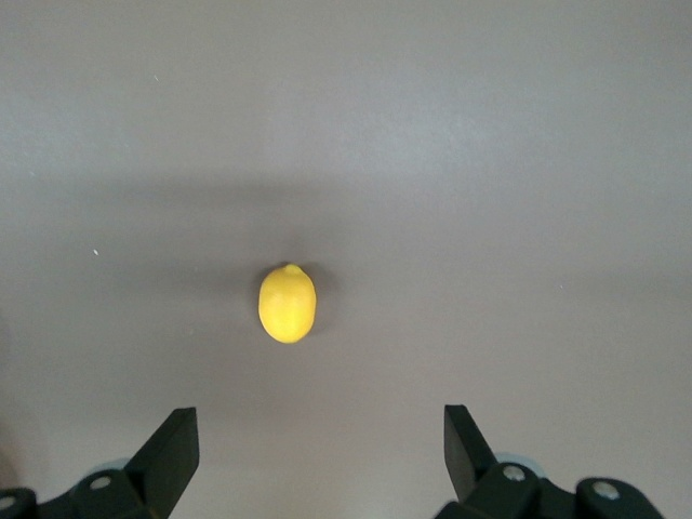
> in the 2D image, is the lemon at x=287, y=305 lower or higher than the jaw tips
higher
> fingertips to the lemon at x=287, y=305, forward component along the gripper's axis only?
approximately 295 mm
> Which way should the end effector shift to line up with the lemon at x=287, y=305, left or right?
left
